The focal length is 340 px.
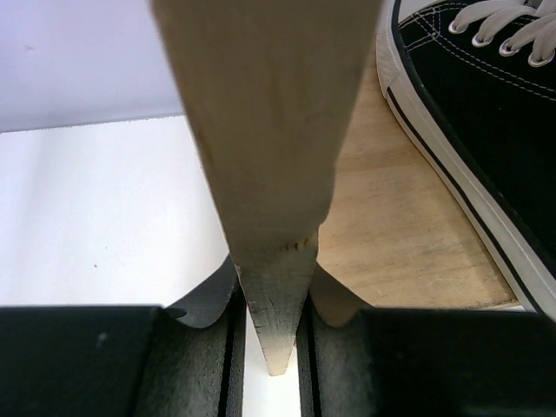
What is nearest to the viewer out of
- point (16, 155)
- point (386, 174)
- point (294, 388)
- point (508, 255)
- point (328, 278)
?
point (328, 278)

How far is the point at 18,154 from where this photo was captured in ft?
1.539

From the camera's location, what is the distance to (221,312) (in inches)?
3.01

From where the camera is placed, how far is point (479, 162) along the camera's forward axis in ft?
0.515

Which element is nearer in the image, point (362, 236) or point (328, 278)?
point (328, 278)

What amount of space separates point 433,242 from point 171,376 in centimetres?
14.9

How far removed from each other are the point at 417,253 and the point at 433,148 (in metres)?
0.058

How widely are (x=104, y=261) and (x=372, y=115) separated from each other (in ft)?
1.103

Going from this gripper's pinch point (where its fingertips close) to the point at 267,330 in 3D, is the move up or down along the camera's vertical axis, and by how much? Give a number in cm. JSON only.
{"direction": "down", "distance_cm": 2.3}

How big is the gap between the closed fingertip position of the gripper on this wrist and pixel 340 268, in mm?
36

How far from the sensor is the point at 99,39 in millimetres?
404

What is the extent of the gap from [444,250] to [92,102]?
0.502 meters

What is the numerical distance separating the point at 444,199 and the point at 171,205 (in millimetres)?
335

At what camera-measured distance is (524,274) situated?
14.1cm

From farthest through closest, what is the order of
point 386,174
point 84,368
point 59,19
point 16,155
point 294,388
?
1. point 16,155
2. point 59,19
3. point 294,388
4. point 386,174
5. point 84,368

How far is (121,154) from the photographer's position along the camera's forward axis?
470 mm

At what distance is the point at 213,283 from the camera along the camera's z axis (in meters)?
0.099

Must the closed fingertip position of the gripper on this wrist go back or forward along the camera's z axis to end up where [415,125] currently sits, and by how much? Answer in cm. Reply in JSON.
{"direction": "forward", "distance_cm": 3.9}

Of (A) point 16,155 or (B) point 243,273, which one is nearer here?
(B) point 243,273

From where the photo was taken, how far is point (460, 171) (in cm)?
16.4

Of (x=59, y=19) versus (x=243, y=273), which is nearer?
(x=243, y=273)

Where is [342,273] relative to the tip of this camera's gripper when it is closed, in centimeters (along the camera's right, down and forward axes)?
(3.3, 1.1, 1.2)

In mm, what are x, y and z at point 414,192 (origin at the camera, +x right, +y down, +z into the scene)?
(71, -9, 178)

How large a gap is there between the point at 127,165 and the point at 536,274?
455 mm

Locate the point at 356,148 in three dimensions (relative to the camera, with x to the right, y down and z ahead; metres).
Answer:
(0.045, -0.035, 0.196)

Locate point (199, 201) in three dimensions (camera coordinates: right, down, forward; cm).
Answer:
(-10.0, -1.1, 43.1)

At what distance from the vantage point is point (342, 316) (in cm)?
7.2
